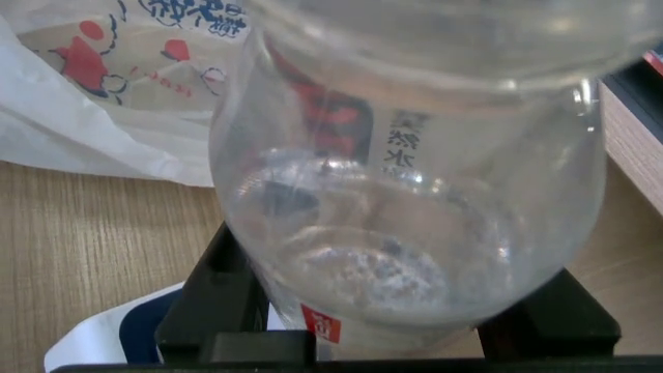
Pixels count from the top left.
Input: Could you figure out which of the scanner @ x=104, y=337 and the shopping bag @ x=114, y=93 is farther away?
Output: The shopping bag is deeper.
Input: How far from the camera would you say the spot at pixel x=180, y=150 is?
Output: Around 27.7 centimetres.
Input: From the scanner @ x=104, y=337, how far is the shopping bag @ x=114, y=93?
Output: I get 21.3 centimetres.
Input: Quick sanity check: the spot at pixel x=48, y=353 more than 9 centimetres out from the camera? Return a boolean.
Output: true
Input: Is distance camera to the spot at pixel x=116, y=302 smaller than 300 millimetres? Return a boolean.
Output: true
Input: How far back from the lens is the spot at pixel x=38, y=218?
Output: Somewhere near 20.0 centimetres.
